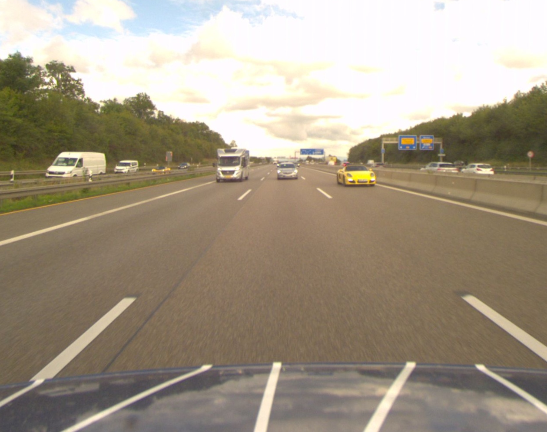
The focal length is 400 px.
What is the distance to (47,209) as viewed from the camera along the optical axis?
1544cm

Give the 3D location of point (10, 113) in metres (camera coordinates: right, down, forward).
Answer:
(-25.81, -10.14, 38.08)

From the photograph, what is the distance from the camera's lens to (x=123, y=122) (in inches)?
2862

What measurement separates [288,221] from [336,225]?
1.50 metres

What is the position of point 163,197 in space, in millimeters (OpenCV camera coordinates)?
(-5275, -956, 19130)

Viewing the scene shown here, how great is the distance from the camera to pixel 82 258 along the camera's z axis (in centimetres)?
732

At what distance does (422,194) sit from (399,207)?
524 centimetres

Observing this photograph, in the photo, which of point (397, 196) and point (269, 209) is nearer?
point (269, 209)

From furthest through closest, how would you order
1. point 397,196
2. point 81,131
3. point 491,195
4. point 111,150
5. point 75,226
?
point 111,150 → point 81,131 → point 397,196 → point 491,195 → point 75,226

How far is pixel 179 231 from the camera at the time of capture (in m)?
9.88

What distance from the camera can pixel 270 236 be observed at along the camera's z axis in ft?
29.3

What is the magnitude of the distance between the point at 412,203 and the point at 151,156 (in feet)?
229

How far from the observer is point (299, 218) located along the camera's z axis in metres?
11.4

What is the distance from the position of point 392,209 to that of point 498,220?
11.2 ft

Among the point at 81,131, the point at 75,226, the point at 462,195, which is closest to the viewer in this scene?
the point at 75,226

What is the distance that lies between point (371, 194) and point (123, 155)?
5558 centimetres

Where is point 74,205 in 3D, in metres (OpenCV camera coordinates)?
(-8.42, -0.52, 16.89)

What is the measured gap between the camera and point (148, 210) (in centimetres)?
1427

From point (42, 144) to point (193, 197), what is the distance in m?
34.5

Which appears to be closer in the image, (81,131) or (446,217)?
(446,217)

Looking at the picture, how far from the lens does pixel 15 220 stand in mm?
12483

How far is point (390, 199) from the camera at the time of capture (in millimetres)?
16126

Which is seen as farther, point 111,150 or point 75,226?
point 111,150
